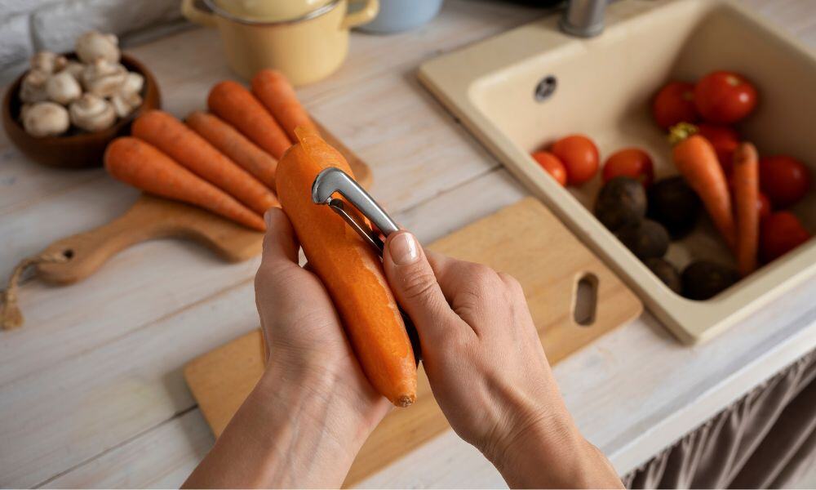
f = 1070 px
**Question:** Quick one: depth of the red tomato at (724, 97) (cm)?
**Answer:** Its depth is about 101.9 centimeters.

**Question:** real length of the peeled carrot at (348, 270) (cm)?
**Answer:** Approximately 18.0 centimeters.

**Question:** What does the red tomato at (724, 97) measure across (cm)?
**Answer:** About 5.9 centimeters across.

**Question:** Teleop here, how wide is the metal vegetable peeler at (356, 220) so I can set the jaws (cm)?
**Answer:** It measures about 2.1 centimeters.

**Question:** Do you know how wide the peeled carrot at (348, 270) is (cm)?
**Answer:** Just about 3.6 centimeters.

